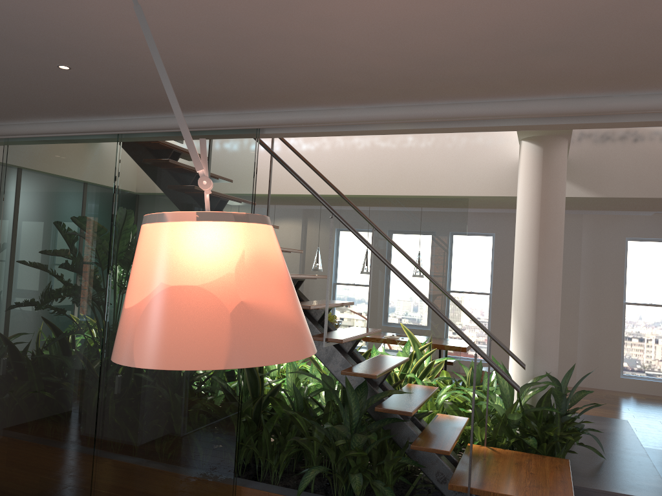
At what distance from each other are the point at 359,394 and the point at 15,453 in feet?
7.08

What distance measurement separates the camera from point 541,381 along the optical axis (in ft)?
12.8

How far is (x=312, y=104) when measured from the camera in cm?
278

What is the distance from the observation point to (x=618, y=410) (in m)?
7.30

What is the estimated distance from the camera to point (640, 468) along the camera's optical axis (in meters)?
3.78

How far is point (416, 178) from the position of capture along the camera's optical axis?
5110 millimetres

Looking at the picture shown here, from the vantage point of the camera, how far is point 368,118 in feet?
8.98

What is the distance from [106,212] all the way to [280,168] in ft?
7.97

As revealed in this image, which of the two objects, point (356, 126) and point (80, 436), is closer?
point (356, 126)

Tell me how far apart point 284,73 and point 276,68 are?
6 centimetres

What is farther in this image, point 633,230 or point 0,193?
point 633,230

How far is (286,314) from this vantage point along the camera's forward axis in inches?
36.8

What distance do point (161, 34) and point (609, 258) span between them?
8415mm

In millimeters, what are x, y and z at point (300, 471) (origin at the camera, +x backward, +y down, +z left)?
(-3427, 1339, 180)

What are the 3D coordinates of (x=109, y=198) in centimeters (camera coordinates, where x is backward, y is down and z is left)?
(-337, -29, 130)

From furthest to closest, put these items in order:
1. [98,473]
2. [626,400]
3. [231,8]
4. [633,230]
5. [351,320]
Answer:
[633,230] → [626,400] → [351,320] → [98,473] → [231,8]

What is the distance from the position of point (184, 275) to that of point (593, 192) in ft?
14.5

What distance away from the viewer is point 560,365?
885 cm

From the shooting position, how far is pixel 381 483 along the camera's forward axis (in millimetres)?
2886

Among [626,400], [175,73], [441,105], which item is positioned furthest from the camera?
[626,400]

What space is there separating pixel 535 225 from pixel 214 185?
87.3 inches

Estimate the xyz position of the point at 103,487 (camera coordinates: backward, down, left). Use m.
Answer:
(-3.27, 1.36, 1.30)

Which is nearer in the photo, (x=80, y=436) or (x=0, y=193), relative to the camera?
(x=80, y=436)
